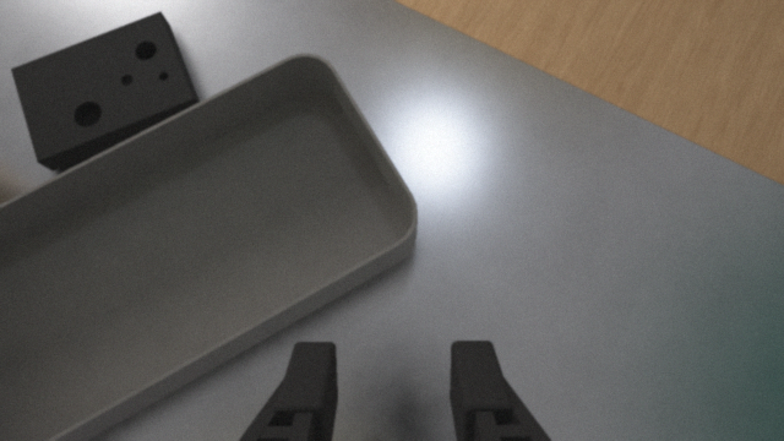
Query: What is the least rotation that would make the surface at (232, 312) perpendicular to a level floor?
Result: about 90 deg
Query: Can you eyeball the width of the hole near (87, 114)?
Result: about 0.6 in
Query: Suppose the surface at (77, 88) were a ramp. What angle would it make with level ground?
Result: about 0 deg
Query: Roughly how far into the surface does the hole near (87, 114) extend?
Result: about 0.4 in
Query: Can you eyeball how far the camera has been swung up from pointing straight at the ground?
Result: about 16 deg
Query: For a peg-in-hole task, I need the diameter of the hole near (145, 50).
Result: about 0.5 in
